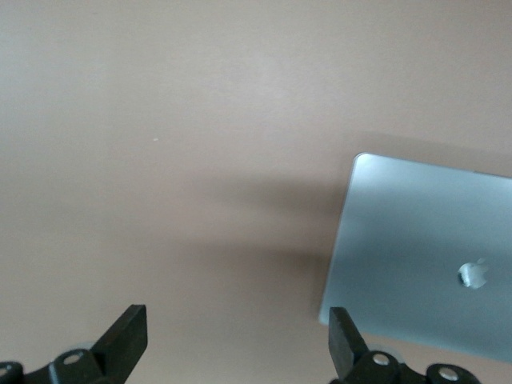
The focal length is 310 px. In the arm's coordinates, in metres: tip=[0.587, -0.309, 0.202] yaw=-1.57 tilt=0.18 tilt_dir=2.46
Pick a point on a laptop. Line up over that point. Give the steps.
Laptop: pixel (420, 271)
Where the gripper would land: (269, 209)
Error right in the picture ≈ 0.172 m
Error up in the picture ≈ -0.070 m
Picture right, in the arm's axes = (cos(yaw), sin(yaw)) = (cos(-1.57), sin(-1.57)) = (0.001, -1.000)
Picture up, in the arm's axes = (-sin(yaw), cos(yaw)) = (1.000, 0.001)
Move = error right · picture right + error up · picture up = 0.172 · (0.001, -1.000) + (-0.070) · (1.000, 0.001) = (-0.070, -0.172) m
Goal = tip + move = (0.587, -0.309) + (-0.070, -0.172) = (0.517, -0.481) m
Length of the move = √((-0.070)² + (-0.172)²) = 0.186 m
Lined up before moving (within 0.02 m)? 0.186 ≥ 0.02, so no
